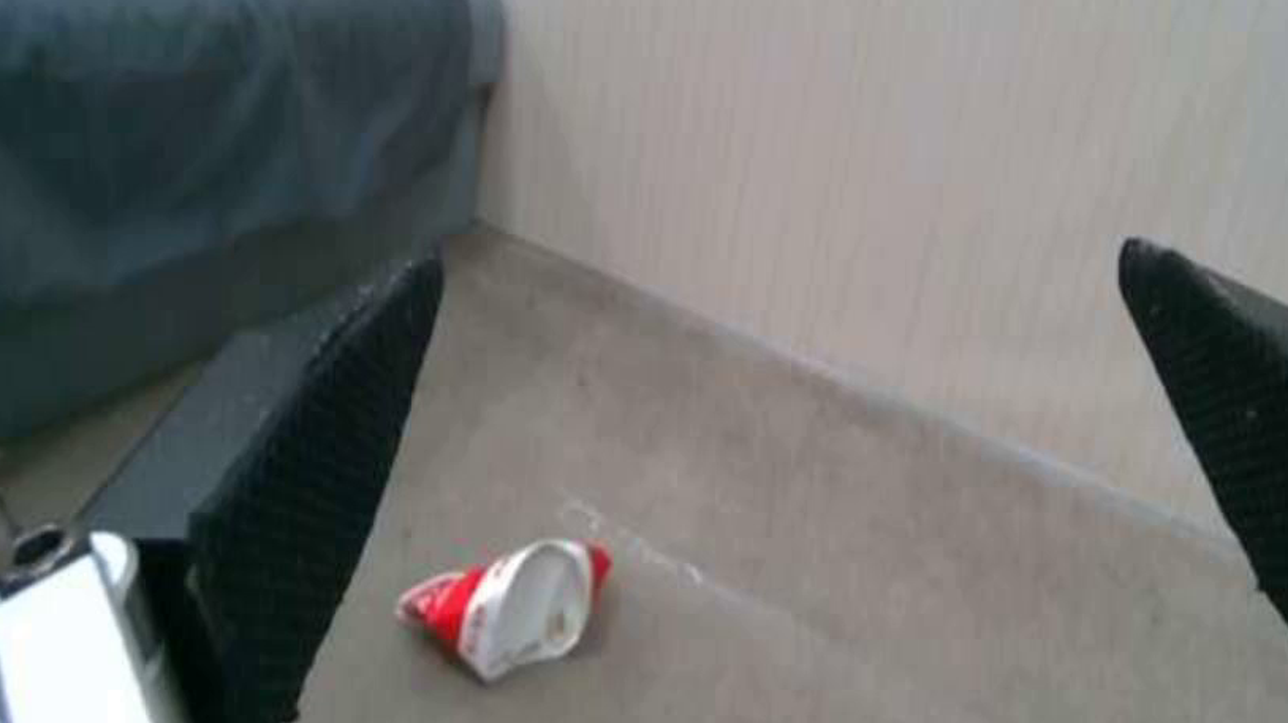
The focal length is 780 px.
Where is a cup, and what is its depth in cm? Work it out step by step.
Pixel: (507, 606)
Edge pixels: (433, 640), (606, 579)
Apparent span = √((606 - 433)² + (640 - 579)²) = 183 px
Actual span ≈ 13.4 cm
Distance = focal length × actual span / apparent span = 780 × 13.4 / 183 = 57.1 cm
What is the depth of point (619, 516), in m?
0.743
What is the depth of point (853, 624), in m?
0.692
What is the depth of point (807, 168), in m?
1.034
